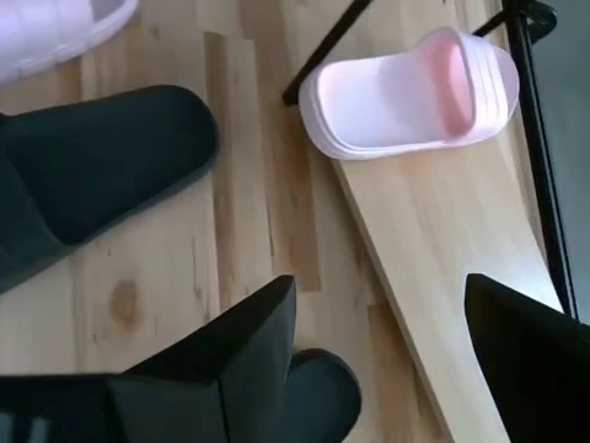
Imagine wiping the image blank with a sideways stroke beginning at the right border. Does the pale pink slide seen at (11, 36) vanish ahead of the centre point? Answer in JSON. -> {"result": "no"}
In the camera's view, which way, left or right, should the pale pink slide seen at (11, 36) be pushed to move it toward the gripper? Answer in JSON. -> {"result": "right"}
